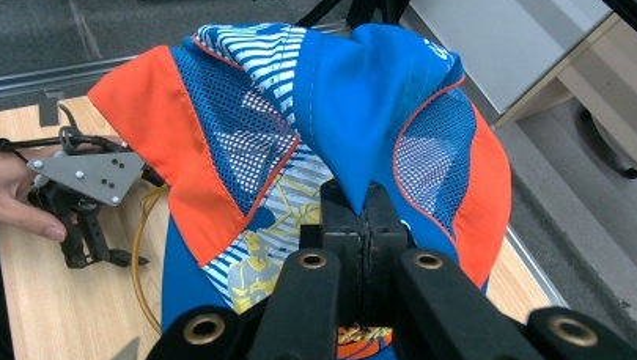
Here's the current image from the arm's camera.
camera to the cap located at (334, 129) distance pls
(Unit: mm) 97 mm
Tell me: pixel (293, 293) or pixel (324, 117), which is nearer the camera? pixel (293, 293)
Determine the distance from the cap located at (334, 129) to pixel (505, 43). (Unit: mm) 1508 mm
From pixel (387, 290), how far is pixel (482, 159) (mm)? 91 mm
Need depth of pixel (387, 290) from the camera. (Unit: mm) 81 mm
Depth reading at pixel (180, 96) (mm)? 137 mm
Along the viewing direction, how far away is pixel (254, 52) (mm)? 110 mm
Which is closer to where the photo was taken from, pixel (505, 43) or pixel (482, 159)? pixel (482, 159)
